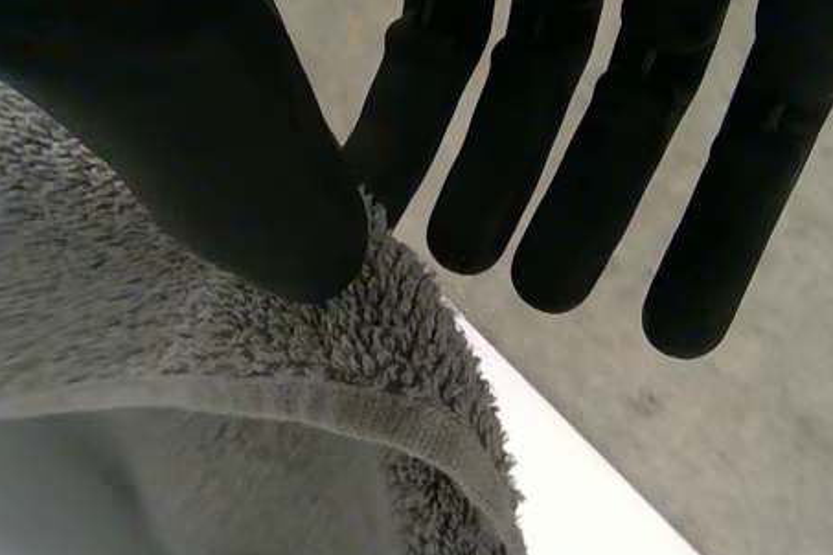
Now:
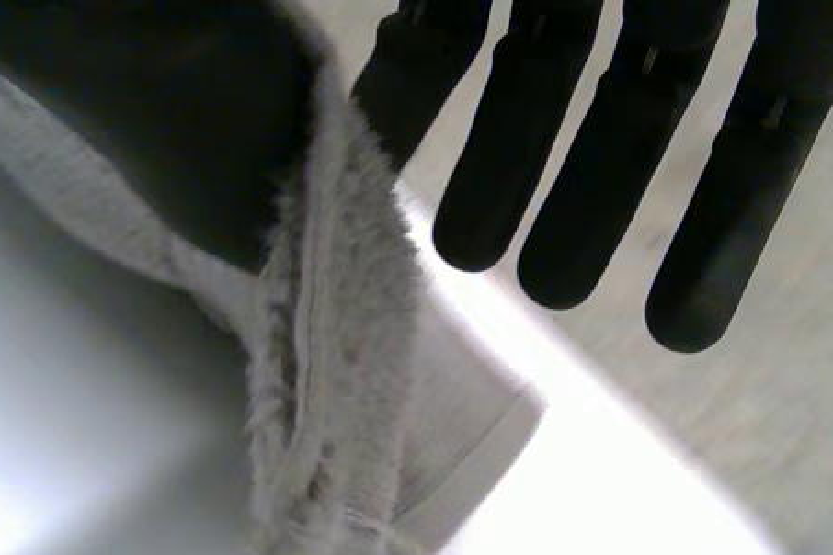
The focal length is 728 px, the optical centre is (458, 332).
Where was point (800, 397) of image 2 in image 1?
out of view
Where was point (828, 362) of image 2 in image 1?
out of view
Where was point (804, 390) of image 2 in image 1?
out of view
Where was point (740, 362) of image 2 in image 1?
out of view
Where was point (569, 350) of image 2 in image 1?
out of view
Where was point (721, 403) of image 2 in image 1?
out of view
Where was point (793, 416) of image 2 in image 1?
out of view
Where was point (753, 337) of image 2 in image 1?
out of view
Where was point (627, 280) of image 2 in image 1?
out of view
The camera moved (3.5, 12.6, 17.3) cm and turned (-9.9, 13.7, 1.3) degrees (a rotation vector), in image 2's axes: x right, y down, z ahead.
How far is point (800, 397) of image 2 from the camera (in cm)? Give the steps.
Same point in image 1: out of view, so can't triangulate
Depth ≈ 52.0 cm
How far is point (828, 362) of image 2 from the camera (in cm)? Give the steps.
Same point in image 1: out of view, so can't triangulate
Depth ≈ 50.8 cm
